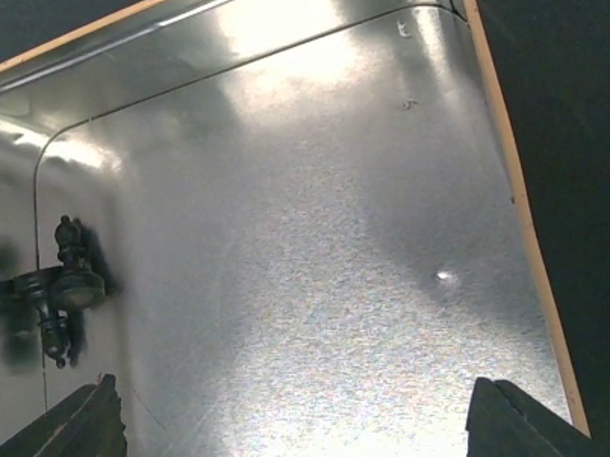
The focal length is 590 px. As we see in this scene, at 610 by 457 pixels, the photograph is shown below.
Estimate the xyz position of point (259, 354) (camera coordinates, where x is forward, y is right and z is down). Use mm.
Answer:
(197, -15, 42)

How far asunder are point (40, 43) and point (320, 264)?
0.560ft

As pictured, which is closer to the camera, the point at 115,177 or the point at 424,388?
the point at 424,388

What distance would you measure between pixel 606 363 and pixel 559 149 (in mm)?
62

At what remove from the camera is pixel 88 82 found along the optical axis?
20.5 cm

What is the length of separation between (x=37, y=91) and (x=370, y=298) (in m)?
0.136

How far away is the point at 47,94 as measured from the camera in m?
0.206

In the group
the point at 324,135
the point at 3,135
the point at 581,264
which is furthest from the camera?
the point at 3,135

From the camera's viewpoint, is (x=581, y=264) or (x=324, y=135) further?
(x=324, y=135)

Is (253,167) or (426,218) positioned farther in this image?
(253,167)

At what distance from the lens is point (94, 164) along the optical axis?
9.16 inches

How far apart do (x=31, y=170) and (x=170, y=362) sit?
0.336 ft

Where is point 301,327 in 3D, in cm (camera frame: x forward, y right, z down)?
(19.3, -0.1, 3.2)

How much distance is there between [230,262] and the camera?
206 millimetres

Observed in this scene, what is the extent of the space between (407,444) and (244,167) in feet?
0.343

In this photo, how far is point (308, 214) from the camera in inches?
7.81

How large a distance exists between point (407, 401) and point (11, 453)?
13.1cm

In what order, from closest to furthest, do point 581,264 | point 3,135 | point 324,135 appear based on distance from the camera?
point 581,264
point 324,135
point 3,135

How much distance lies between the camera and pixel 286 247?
7.85 inches

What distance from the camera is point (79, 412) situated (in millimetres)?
78

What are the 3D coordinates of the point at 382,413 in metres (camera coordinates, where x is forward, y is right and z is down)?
(0.181, 0.023, 0.056)

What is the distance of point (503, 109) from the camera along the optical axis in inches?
5.16

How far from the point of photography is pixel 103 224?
0.227 m
